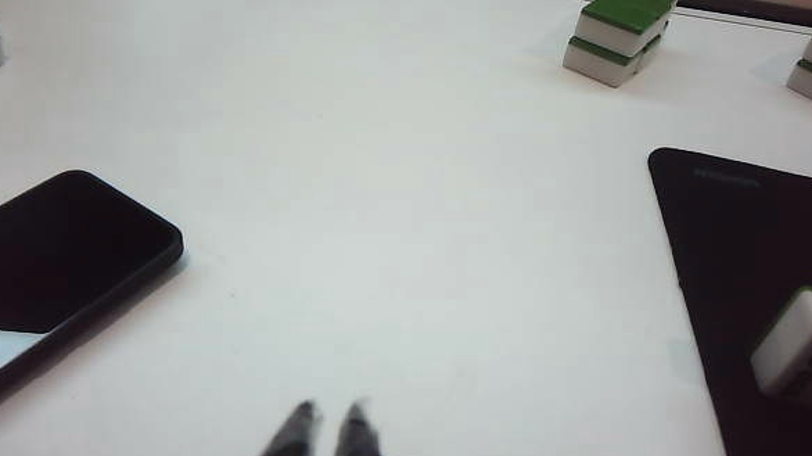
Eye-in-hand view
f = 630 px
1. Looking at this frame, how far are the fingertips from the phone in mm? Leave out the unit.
189
